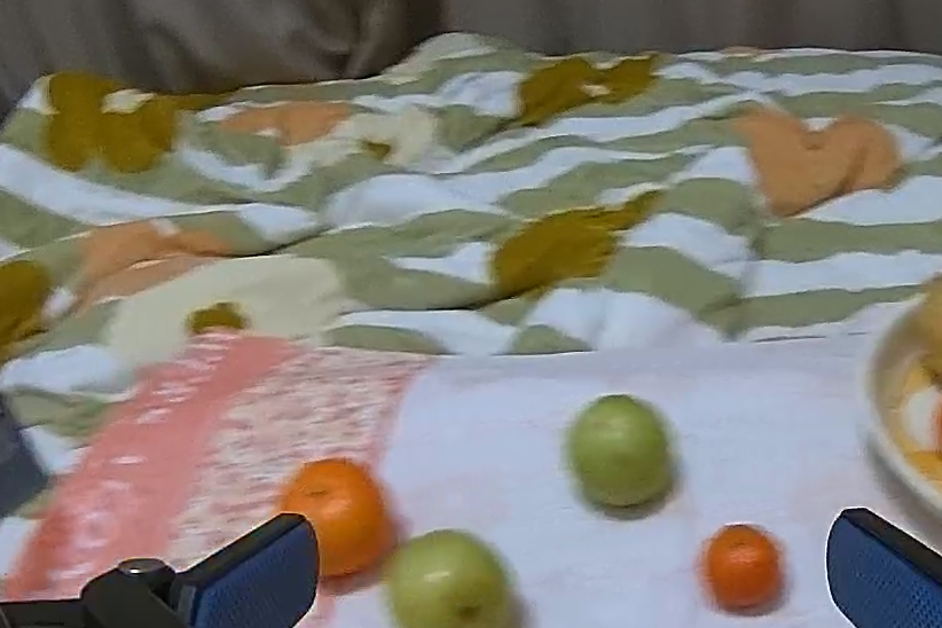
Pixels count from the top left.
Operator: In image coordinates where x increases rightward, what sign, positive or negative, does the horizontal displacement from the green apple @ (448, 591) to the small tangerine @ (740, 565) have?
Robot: positive
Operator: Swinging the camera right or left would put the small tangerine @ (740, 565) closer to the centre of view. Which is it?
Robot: right
